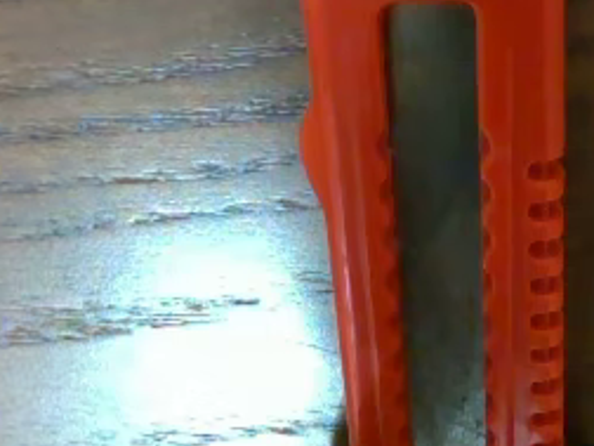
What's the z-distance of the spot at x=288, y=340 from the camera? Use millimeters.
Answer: Around 95 millimeters.
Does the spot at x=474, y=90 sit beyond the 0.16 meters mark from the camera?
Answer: no
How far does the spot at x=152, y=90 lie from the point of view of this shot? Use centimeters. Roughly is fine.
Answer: That's 9 centimeters.
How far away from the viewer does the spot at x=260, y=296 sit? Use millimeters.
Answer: 94 millimeters, roughly.
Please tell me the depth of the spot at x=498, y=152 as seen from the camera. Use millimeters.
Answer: 69 millimeters or so.
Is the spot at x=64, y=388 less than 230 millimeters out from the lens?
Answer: yes
